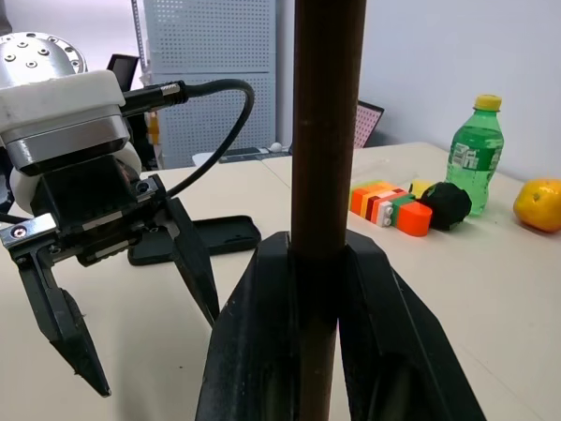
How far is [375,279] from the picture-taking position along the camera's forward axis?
7.2 centimetres

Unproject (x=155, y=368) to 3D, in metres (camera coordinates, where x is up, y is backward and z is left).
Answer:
(-0.114, -0.263, 0.089)

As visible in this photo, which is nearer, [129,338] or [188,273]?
[188,273]

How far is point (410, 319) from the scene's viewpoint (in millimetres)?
64

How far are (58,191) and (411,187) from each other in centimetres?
48.1

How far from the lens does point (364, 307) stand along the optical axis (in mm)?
66

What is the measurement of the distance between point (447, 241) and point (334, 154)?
0.42 metres

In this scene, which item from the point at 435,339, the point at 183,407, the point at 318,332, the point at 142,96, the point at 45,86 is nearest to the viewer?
the point at 435,339

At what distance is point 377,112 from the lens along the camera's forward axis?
0.86 meters

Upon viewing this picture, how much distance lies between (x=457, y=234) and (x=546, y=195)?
0.359 feet

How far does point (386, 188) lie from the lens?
1.656ft

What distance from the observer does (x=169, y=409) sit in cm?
23.7

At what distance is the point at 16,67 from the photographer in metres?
0.18

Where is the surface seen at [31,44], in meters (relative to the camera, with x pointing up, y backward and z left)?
(0.085, -0.185, 0.127)

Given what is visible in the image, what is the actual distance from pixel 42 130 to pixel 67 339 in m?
0.08

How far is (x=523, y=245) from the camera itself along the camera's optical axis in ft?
1.45

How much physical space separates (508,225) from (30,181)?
521 millimetres

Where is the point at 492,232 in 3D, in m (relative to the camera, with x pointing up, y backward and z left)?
(-0.027, -0.468, -0.268)

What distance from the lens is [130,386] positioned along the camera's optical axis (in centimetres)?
25.0

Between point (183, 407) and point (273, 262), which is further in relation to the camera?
point (183, 407)

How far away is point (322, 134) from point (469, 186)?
0.47m

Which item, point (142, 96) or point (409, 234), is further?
point (409, 234)

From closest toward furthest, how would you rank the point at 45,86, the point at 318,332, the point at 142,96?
the point at 318,332, the point at 45,86, the point at 142,96
